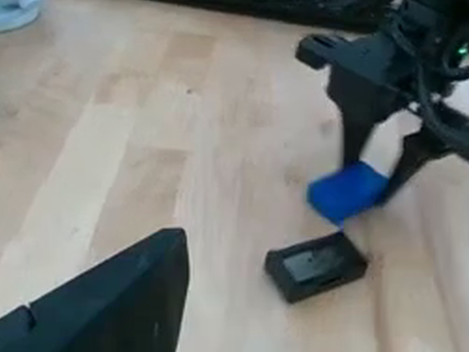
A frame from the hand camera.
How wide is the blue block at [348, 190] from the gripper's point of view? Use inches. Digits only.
1.4

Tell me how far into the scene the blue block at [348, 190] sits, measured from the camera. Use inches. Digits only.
18.2

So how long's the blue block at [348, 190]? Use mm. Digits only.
56

